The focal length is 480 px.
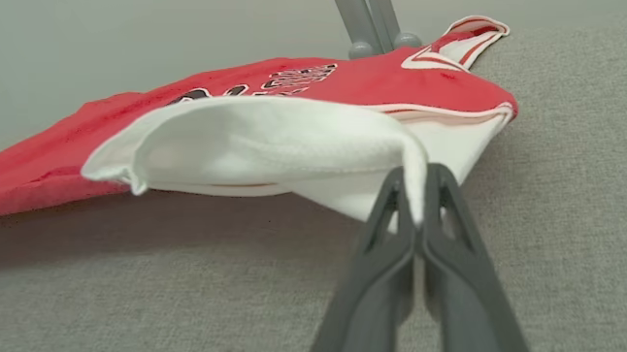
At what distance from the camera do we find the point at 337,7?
0.655 meters

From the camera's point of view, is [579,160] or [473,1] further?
[473,1]

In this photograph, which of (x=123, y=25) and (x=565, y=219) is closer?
(x=565, y=219)

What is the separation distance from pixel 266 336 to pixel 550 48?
24.1 centimetres

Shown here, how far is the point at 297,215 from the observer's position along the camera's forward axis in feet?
0.822

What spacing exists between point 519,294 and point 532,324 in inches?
0.50

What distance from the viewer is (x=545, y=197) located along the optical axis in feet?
0.652

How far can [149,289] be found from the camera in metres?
0.256

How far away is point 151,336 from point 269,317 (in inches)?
2.25

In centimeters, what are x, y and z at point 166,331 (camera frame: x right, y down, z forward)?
(-6.3, 6.8, 23.2)

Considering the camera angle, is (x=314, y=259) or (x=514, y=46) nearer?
(x=314, y=259)

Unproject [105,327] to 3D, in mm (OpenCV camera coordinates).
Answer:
(-96, 71, 250)

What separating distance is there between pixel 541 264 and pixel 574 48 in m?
0.171

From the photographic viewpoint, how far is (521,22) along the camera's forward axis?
0.584 m

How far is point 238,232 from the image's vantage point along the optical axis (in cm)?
26.1

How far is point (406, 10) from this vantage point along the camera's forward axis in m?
0.626

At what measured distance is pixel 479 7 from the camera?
0.589 metres

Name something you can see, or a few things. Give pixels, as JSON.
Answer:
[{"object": "garment", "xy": [362, 80]}]
